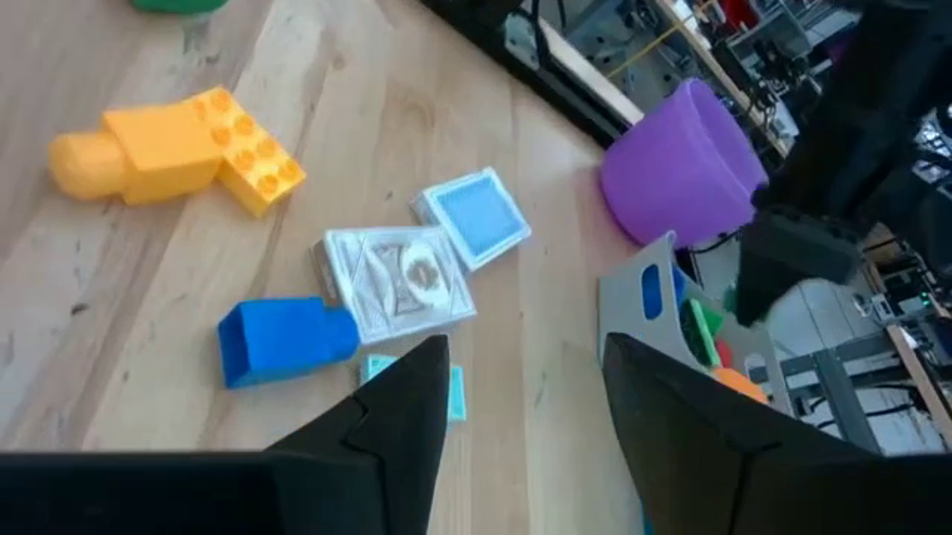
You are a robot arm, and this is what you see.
**If the photo is rotated 90 degrees clockwise, which ends up farther left: the yellow brick near column 180, row 149 or the blue brick near column 286, row 335?**
the blue brick

**Should I tell a person facing the camera to turn to their left from the blue brick near column 286, row 335 to find the blue card near column 476, row 219?**
yes

**Sweeping a ruler's edge top-to-bottom across the picture, which object does it meet first, the blue brick near column 286, row 335 or the blue card near column 476, row 219?**
the blue card

**Claim one: the yellow brick near column 180, row 149 sits left of the blue card near column 476, row 219. Claim two: the yellow brick near column 180, row 149 sits right of the blue card near column 476, row 219. Which claim is true, the first claim or the second claim?**
the first claim

